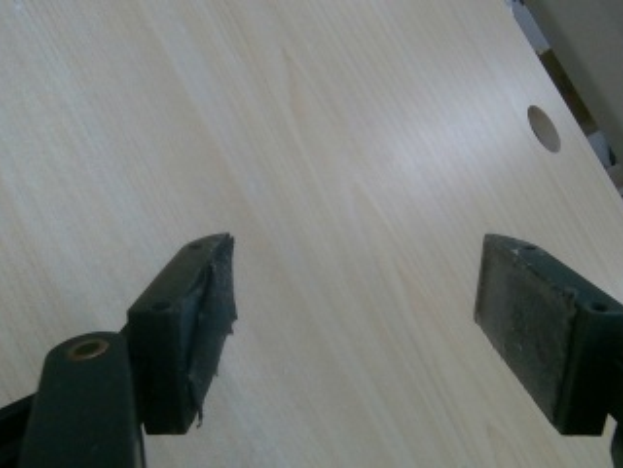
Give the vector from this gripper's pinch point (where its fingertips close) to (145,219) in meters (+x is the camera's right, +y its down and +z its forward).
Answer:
(-0.075, -0.012, 0.053)

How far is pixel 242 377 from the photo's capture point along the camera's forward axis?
0.543 ft

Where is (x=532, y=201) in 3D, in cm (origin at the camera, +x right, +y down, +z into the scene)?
(17.7, -2.6, 33.6)

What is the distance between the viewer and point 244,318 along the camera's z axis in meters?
0.17

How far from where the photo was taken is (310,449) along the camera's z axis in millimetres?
171

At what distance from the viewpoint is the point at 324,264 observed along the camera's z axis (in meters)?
0.20

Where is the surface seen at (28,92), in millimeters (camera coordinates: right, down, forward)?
(-104, -52, 156)

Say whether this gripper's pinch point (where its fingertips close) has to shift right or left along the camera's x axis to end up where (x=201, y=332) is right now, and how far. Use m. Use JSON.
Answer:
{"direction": "left", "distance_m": 0.031}

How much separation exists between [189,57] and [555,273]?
0.603ft

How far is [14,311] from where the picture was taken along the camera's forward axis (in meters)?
0.13

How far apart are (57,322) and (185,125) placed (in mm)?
95

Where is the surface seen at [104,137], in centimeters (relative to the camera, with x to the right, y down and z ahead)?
(-8.1, -3.8, 16.6)

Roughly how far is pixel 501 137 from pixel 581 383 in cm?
30.8

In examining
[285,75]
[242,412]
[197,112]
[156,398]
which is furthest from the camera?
[285,75]

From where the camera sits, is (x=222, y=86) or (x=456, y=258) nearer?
(x=222, y=86)

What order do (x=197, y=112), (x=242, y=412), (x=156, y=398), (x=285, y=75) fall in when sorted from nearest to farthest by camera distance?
1. (x=156, y=398)
2. (x=242, y=412)
3. (x=197, y=112)
4. (x=285, y=75)

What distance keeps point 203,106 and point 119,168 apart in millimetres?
52

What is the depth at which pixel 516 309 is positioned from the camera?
0.293 ft

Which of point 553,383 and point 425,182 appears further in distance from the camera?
point 425,182

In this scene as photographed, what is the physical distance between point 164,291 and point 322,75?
0.670ft

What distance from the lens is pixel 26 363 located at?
0.13 meters

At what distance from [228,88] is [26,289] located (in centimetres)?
12.5

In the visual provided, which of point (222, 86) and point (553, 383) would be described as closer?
point (553, 383)

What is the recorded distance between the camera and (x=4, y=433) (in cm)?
6.2

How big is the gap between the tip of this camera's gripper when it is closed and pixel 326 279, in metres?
0.09

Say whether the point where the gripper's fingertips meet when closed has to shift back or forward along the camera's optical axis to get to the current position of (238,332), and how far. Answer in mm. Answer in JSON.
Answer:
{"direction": "forward", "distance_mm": 58}

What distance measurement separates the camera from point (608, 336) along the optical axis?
0.228 feet
